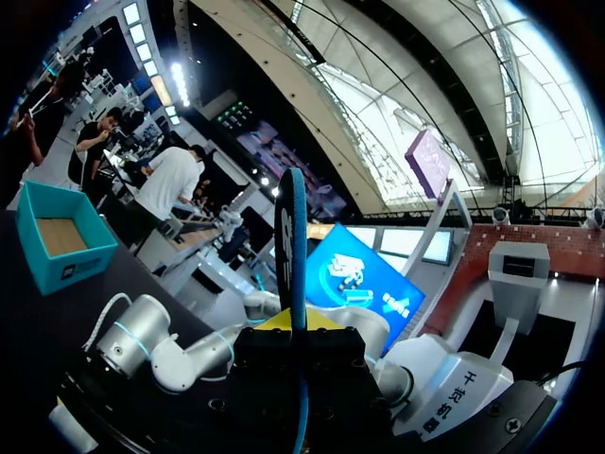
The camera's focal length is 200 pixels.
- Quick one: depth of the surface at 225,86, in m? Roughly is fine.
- 4.62 m.
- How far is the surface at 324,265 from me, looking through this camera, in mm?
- Depth: 1556 mm.
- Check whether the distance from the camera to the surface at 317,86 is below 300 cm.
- No
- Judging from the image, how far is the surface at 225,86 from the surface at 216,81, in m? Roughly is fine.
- About 0.37 m.
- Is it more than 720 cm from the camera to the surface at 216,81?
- No
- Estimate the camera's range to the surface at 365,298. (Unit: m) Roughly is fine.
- Close to 1.48 m.
